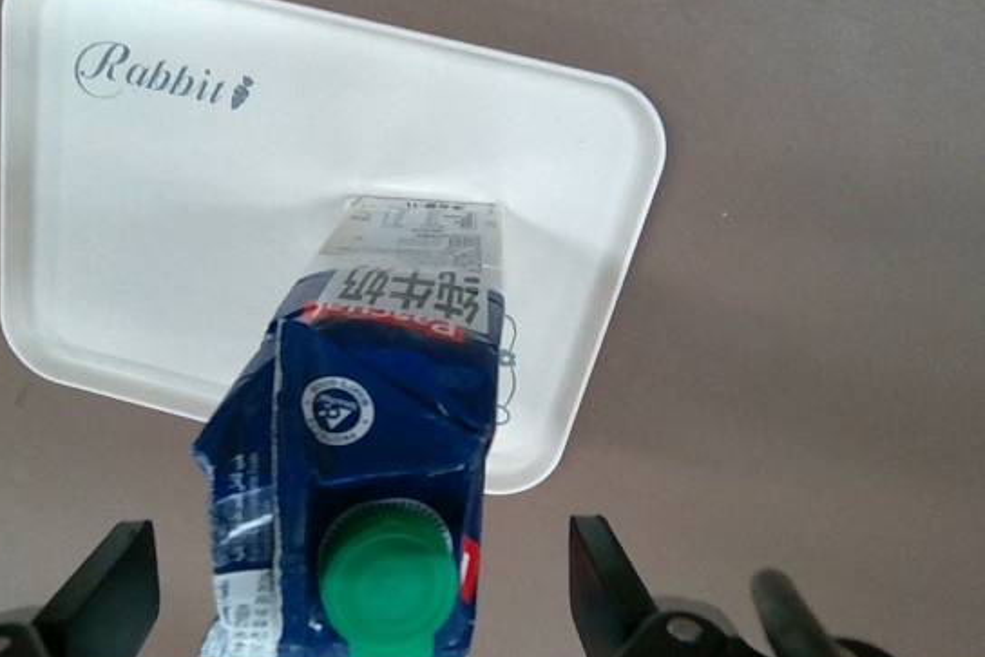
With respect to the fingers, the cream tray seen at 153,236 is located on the left.
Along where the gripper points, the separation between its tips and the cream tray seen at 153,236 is 20.5 centimeters.
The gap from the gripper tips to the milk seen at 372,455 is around 2.0 centimeters.
